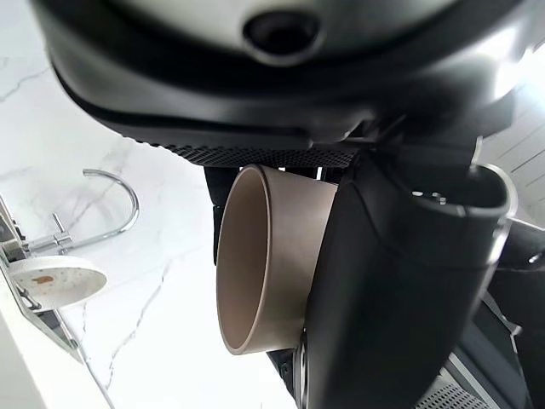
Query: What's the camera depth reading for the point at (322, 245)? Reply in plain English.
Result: Estimated at 8.3 cm.
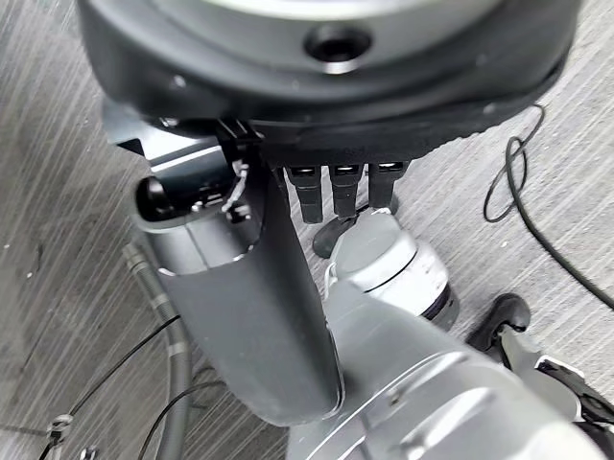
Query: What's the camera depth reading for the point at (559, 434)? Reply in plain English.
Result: Estimated at 11.0 cm.
